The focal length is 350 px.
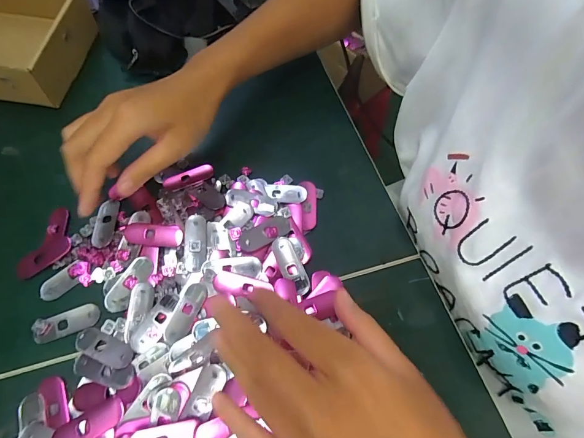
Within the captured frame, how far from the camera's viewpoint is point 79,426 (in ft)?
0.76

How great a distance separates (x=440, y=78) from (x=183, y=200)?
23.6 centimetres

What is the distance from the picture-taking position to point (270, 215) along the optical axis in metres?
0.31

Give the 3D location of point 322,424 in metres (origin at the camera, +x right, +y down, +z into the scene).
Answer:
(0.013, 0.092, 0.157)

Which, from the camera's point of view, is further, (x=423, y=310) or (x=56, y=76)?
(x=56, y=76)

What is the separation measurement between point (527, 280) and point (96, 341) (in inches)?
12.18

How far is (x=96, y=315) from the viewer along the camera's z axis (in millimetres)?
267

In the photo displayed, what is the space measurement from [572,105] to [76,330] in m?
0.36

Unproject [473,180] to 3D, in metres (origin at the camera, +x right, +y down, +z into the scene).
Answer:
(0.122, -0.026, 0.245)

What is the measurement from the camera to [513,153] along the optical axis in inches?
8.68

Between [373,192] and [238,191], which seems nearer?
[238,191]

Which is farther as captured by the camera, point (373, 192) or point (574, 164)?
point (373, 192)

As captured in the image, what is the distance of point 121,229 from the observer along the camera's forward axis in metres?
0.29

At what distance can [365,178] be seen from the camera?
359mm

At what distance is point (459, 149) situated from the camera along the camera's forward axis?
25.4cm

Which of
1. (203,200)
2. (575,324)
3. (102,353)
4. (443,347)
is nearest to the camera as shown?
(575,324)

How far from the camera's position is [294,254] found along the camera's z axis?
294mm

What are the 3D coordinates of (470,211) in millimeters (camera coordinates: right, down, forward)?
(121, -5, 248)

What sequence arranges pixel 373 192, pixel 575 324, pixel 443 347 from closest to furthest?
pixel 575 324 → pixel 443 347 → pixel 373 192

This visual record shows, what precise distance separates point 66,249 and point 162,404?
0.506 ft

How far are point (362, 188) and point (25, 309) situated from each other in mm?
320

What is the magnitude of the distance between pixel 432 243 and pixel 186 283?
8.04 inches

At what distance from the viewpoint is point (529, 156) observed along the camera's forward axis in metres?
0.21
